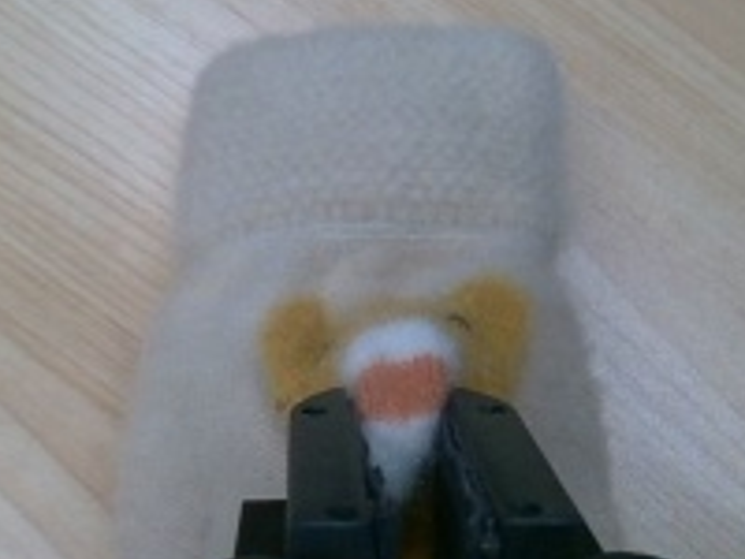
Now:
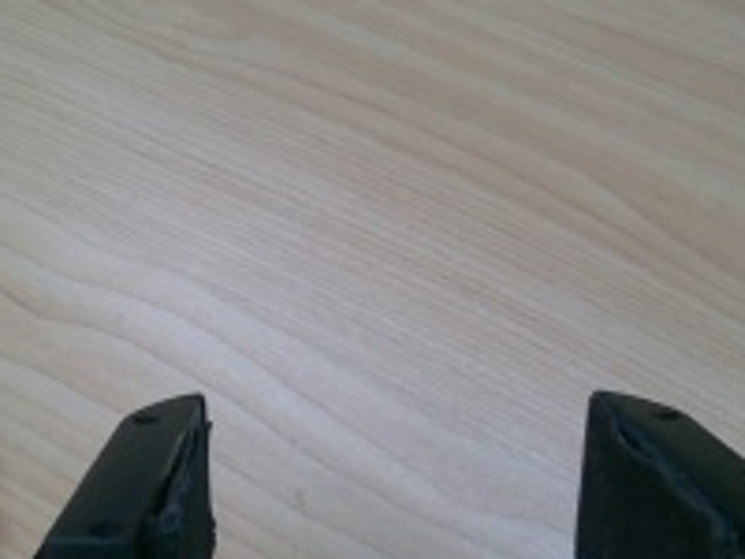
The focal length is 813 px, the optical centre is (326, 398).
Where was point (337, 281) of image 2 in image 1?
[139, 300]
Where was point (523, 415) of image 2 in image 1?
hidden
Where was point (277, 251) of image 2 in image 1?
[62, 244]
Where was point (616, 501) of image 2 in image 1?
on the gripper
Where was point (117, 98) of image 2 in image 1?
out of view
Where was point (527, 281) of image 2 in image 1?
hidden
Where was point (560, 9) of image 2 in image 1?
out of view
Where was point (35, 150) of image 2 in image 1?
out of view
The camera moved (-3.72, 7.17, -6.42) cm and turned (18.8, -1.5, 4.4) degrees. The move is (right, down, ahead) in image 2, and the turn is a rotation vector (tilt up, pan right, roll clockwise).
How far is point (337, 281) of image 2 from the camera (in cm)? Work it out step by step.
Same point in image 1: (139, 300)
Lens distortion: small
With the camera's turn undone = (139, 300) rotated by (-18.8, 1.5, -4.4) degrees = (162, 583)
Disparity in y = 583 - 281 = 302 px
Pixels from centre = 583 - 398 = 185 px
Depth = (focal length × move down - pixels from centre × move ahead) / disparity = (813 × 7.17 - 185 × (-6.42)) / 302 = (5829.21 - (-1187.7)) / 302 = 7016.91 / 302 = 23.2 cm
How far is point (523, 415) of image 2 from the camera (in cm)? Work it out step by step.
Same point in image 1: hidden, so can't triangulate
Depth by eye ≈ 21.0 cm
